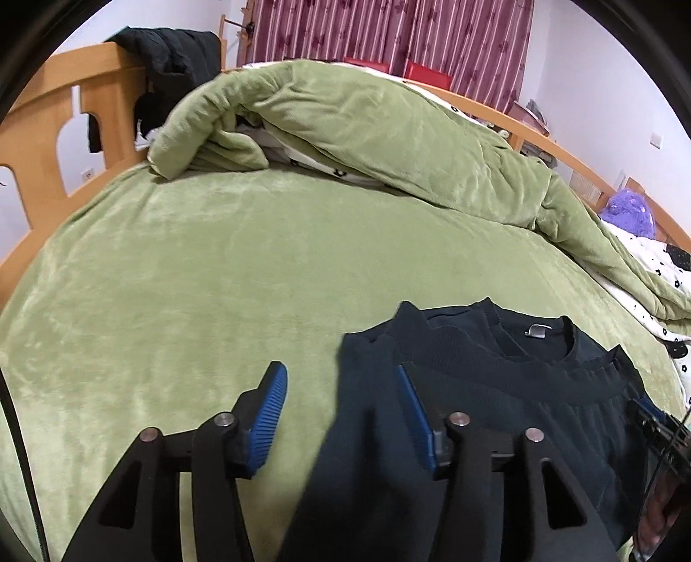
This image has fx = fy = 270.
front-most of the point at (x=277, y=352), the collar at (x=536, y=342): The point at (x=277, y=352)
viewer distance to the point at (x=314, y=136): 43 centimeters
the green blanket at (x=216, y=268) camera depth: 28 centimeters
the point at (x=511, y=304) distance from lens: 31 centimeters
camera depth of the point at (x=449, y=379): 20 centimeters
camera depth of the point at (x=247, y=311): 24 centimeters
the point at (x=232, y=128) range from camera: 43 centimeters
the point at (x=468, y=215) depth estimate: 48 centimeters
